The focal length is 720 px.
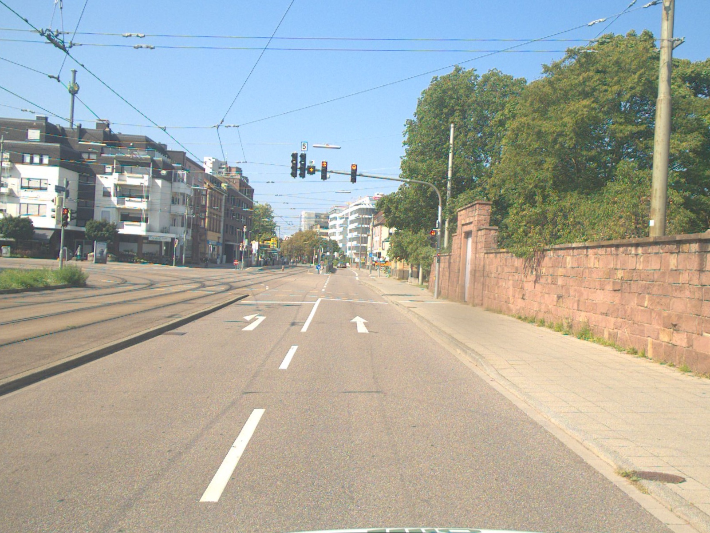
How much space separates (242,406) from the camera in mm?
7822

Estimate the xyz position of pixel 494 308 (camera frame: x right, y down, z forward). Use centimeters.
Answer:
(467, 132, 2380)

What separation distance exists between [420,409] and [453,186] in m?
38.2

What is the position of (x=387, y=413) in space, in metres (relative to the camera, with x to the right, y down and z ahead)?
(0.33, 1.46, 7.45)

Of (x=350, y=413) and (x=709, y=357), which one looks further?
(x=709, y=357)

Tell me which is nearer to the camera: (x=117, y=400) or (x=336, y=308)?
(x=117, y=400)

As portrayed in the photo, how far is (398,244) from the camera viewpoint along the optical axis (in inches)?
2832

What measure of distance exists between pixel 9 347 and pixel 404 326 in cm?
937

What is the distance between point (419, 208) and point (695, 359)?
37.0 metres

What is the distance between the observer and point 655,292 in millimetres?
11768

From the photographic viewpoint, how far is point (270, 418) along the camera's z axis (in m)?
7.23

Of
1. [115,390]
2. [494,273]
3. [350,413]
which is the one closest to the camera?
[350,413]

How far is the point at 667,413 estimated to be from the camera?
748 centimetres

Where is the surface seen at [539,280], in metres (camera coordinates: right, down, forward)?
(4.90, 0.34, 18.87)

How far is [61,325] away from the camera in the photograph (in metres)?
15.0

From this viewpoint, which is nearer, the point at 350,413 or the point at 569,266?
the point at 350,413

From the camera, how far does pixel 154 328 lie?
15.5 meters

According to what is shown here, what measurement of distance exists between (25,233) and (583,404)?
8036 cm

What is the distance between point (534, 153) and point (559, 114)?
3274 millimetres

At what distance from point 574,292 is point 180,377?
31.4ft

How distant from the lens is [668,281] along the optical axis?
11342mm

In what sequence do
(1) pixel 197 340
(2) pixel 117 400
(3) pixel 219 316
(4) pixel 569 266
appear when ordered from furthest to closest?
(3) pixel 219 316
(4) pixel 569 266
(1) pixel 197 340
(2) pixel 117 400

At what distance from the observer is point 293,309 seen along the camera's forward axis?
76.0 feet
